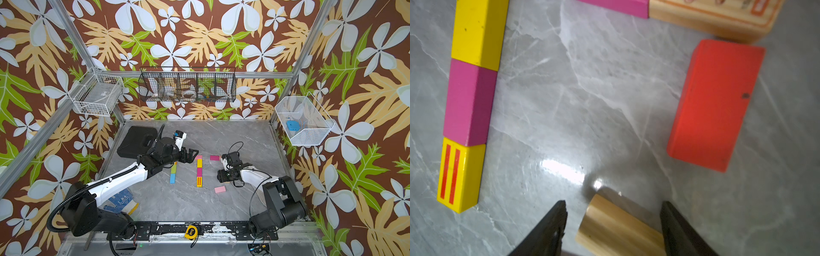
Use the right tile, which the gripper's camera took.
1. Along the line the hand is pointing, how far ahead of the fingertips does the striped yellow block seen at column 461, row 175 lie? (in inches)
1.0 in
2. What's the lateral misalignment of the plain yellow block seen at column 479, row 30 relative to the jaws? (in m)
left by 0.098 m
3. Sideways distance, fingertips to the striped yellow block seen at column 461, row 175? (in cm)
left by 12.7 cm
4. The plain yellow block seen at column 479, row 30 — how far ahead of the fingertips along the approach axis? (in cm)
5.9 cm
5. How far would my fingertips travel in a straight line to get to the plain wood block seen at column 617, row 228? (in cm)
1.0 cm
